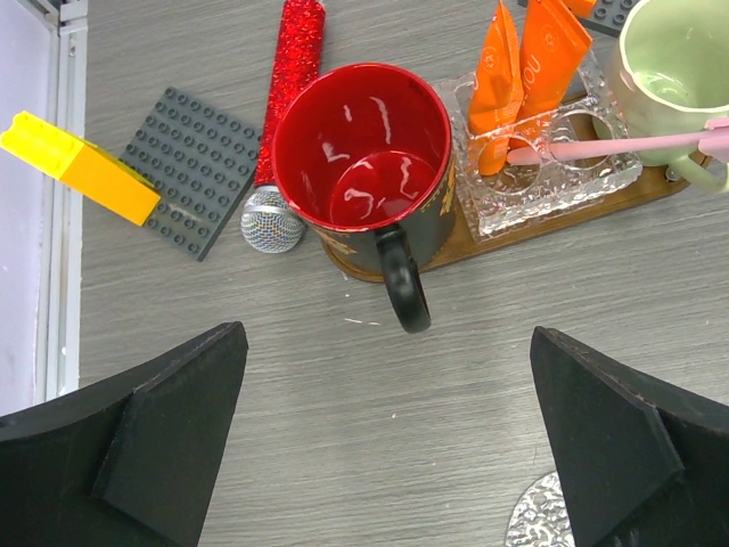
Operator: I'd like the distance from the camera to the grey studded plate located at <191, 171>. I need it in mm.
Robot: approx. 441 millimeters
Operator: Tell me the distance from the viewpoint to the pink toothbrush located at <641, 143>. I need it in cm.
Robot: approx. 26.1 centimeters
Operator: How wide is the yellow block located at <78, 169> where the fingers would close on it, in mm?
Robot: approx. 37 millimeters
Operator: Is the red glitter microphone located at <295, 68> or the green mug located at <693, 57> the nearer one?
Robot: the green mug
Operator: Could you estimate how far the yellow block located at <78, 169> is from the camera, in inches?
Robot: approx. 13.9 inches
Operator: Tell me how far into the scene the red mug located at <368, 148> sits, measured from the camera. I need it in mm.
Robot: approx. 368 millimeters
